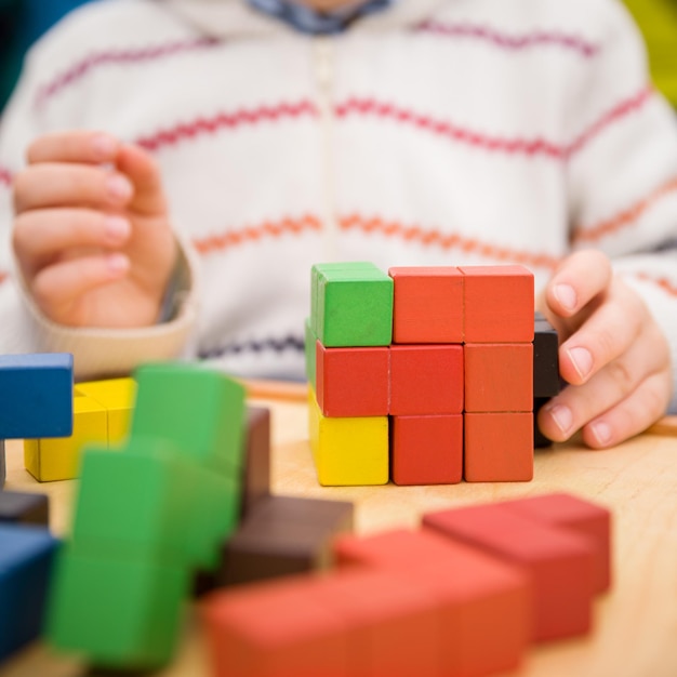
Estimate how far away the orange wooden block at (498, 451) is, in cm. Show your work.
Opposite edges: (464, 446), (533, 446)
Actual size ≈ 2.4 cm
Apparent size = 533 - 464 = 69 px
Focal length ≈ 2030 px
Distance = focal length · actual size / apparent size = 2030 · 2.4 / 69 = 70.6 cm
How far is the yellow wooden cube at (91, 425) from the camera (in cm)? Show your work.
Opposite edges: (131, 378), (37, 481)
Actual size ≈ 4.9 cm
Apparent size = √((131 - 37)² + (481 - 378)²) = 139 px
Distance = focal length · actual size / apparent size = 2030 · 4.9 / 139 = 71.6 cm
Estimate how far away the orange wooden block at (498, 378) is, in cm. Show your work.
Opposite edges: (464, 377), (533, 377)
Actual size ≈ 2.4 cm
Apparent size = 533 - 464 = 69 px
Distance = focal length · actual size / apparent size = 2030 · 2.4 / 69 = 70.6 cm
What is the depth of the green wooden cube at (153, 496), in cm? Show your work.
Opposite edges: (74, 503), (237, 503)
Actual size ≈ 4.6 cm
Apparent size = 237 - 74 = 163 px
Distance = focal length · actual size / apparent size = 2030 · 4.6 / 163 = 57.3 cm
